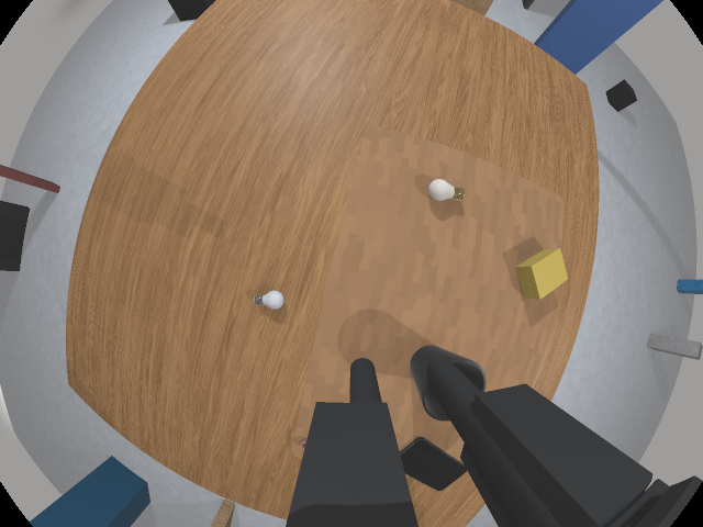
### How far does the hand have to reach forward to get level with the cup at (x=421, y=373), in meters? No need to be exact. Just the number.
0.14

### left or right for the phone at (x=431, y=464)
right

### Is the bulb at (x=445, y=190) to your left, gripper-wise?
No

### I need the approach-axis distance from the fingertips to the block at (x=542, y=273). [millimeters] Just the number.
178

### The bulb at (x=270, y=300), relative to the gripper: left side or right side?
left

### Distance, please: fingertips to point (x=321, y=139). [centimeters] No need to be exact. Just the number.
33

